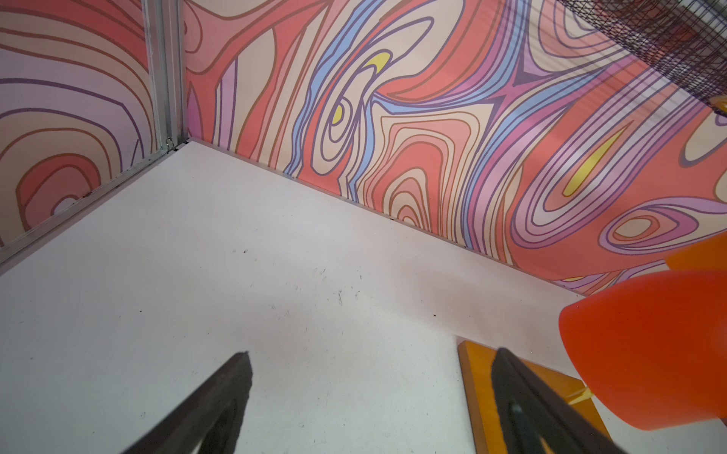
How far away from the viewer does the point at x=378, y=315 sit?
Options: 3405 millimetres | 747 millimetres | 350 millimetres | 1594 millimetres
350 millimetres

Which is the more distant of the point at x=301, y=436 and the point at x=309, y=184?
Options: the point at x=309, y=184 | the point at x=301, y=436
the point at x=309, y=184

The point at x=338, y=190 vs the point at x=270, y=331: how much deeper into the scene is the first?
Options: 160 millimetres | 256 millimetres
256 millimetres

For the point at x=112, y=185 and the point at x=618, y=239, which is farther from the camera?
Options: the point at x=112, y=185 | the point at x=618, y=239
the point at x=618, y=239

